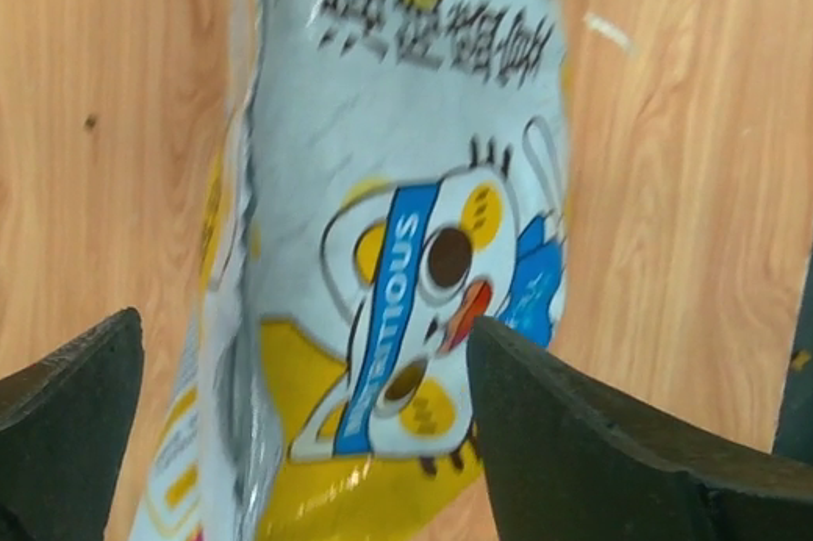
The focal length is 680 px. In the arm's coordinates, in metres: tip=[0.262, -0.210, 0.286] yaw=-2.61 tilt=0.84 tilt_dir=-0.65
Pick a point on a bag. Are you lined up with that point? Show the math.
Bag: pixel (383, 235)
Spot straight below the gripper: (384, 281)
Gap right in the image ≈ -0.001 m
Gap up in the image ≈ 0.014 m
Image right, in the arm's axes = (cos(yaw), sin(yaw)) = (cos(-2.61), sin(-2.61)) = (-0.862, -0.507)
Image up, in the arm's axes = (-sin(yaw), cos(yaw)) = (0.507, -0.862)
Move = gap right × image right + gap up × image up = -0.001 × (-0.862, -0.507) + 0.014 × (0.507, -0.862) = (0.008, -0.012) m
Target = tip + move = (0.262, -0.210) + (0.008, -0.012) = (0.270, -0.222) m
Distance to move = √(0.008² + (-0.012)²) = 0.014 m
Lined up (within 0.02 m)? 0.014 < 0.02, so yes
